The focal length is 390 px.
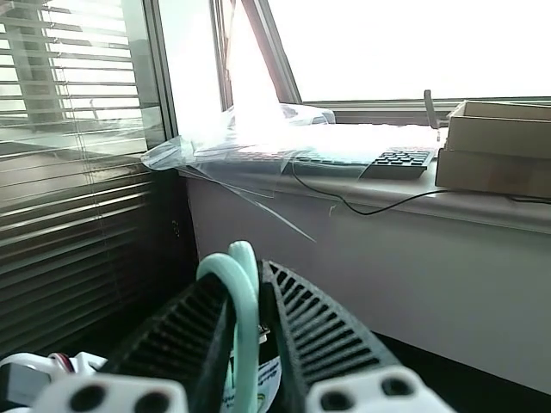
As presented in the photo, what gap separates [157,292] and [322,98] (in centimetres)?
73.7

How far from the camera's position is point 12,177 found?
0.68 m

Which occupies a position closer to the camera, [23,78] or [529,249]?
[529,249]

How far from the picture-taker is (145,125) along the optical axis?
0.87m

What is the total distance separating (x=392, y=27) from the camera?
0.99 metres

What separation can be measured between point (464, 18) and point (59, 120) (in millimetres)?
883

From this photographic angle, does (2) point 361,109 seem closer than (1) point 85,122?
No

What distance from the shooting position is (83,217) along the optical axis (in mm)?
777

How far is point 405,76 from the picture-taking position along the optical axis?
40.31 inches

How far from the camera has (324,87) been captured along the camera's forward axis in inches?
46.71

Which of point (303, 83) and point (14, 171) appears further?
point (303, 83)

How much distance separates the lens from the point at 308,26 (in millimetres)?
1121

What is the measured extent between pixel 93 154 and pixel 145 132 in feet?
0.43

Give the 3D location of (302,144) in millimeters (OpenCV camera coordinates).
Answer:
(32, -121, 750)

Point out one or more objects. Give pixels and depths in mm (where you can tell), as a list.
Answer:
- white ledge (387,191): 552 mm
- black keyboard (398,160): 617 mm
- clear plastic sheet (242,138)

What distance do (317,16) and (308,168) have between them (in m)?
0.64

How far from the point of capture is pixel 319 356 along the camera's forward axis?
0.293 ft

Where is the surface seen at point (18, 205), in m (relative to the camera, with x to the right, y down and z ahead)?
(-0.471, -0.002, 0.685)
